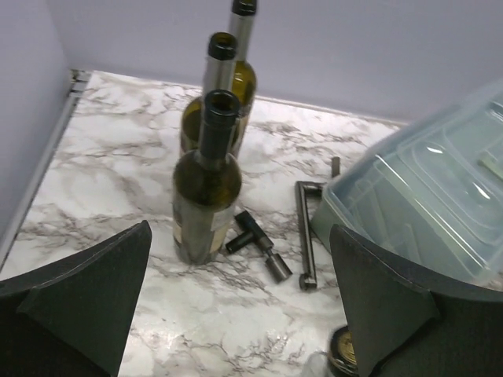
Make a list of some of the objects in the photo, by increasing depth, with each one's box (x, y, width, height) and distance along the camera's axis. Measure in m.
green glass wine bottle: [180, 32, 57, 124], 0.275 m
green glass wine bottle: [173, 90, 68, 175], 0.297 m
green glass wine bottle: [229, 0, 29, 158], 0.328 m
clear plastic container: [311, 82, 192, 202], 0.348 m
black metal handle: [295, 181, 28, 110], 0.462 m

